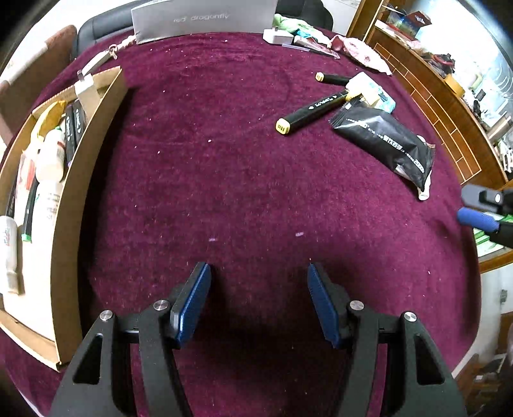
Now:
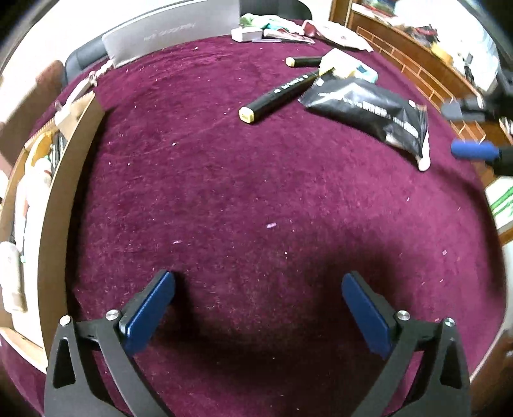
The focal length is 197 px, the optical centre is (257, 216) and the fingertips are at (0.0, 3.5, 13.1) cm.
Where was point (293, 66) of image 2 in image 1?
[321, 81]
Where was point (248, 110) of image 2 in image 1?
[285, 122]
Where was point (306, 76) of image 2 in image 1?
[335, 96]
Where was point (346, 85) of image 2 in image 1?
[372, 116]
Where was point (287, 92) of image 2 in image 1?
[319, 110]
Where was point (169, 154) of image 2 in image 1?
[204, 150]
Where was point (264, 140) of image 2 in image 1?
[296, 154]
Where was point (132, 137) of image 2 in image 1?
[162, 123]
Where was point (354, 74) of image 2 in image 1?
[377, 102]
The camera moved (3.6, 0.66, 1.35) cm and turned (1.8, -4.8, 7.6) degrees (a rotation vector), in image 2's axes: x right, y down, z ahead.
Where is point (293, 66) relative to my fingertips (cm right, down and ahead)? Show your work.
Match in image 1: (321, 81)
Lens distortion: too large to triangulate
Depth ≈ 20.9 cm
Right of the camera ≈ 4.9 cm
Down from the camera ≈ -20.6 cm
From the fingertips = (right, down, depth) − fingertips = (4.9, -20.6, 20.9) − (0.0, 3.5, 13.1) = (4.9, -24.1, 7.8) cm
Between the fingers? no
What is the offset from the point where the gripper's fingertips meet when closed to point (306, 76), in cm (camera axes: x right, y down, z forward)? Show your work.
Match in image 1: (335, 96)
Lens distortion: too large to triangulate
Depth ≈ 17.7 cm
Right of the camera ≈ 5.6 cm
Down from the camera ≈ -15.9 cm
From the fingertips = (right, down, depth) − fingertips = (5.6, -15.9, 17.7) − (0.0, 3.5, 13.1) = (5.6, -19.4, 4.6) cm
Between the fingers? no
